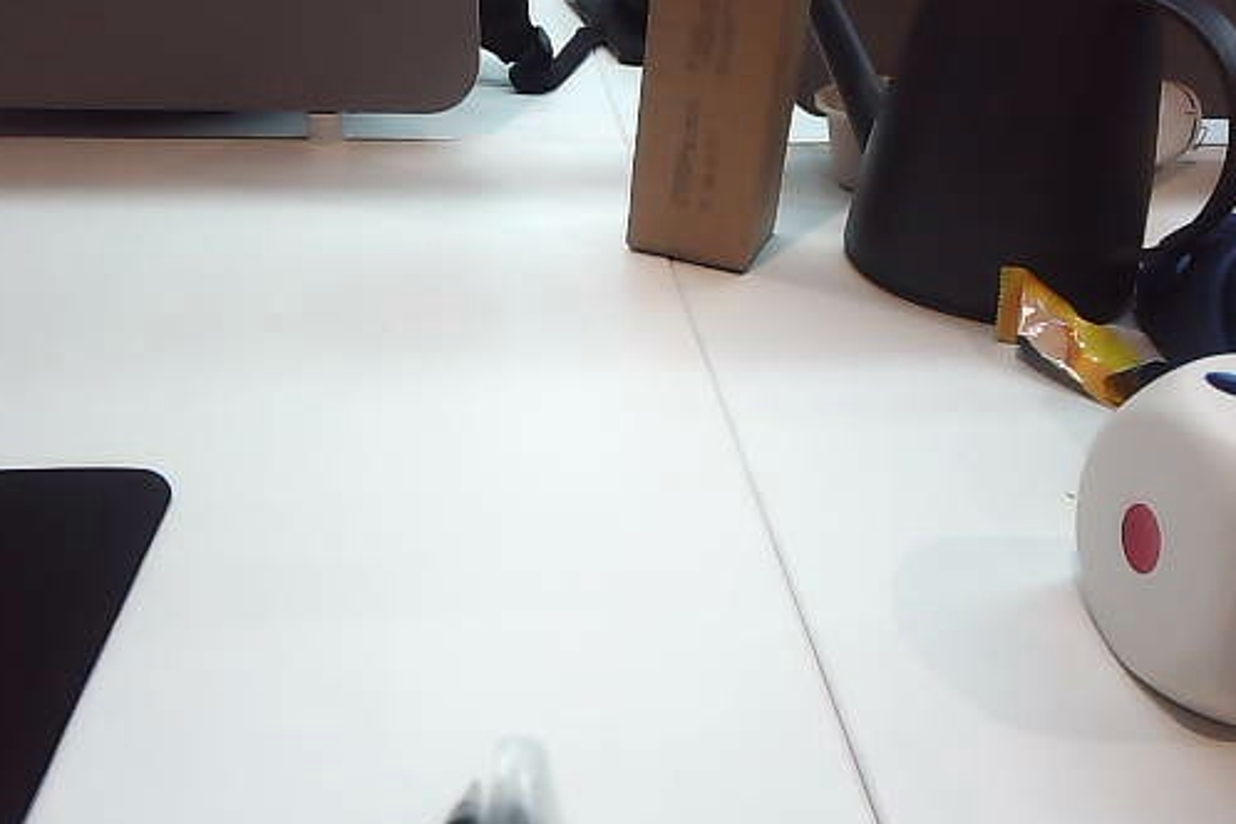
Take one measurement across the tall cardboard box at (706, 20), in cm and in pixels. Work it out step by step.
Physical size ≈ 7.3 cm
Edges: (652, 13), (802, 35)
Size in the image = √((802 - 652)² + (35 - 13)²) = 152 px
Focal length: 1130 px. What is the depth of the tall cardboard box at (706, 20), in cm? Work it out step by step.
Distance from the camera = focal length · physical size / size in the image = 1130 · 7.3 / 152 = 54.3 cm
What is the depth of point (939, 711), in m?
0.32
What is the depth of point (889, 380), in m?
0.49
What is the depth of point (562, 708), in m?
0.31
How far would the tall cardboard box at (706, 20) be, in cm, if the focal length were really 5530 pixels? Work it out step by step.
Distance from the camera = focal length · physical size / size in the image = 5530 · 7.3 / 152 = 265.6 cm
